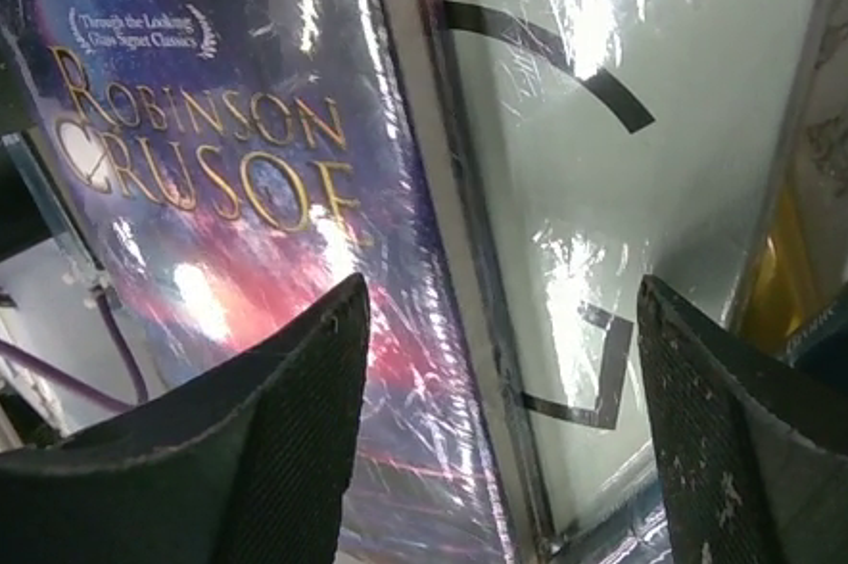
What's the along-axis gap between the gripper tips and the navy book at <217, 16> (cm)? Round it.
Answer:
about 4 cm
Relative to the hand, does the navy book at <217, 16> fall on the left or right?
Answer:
left
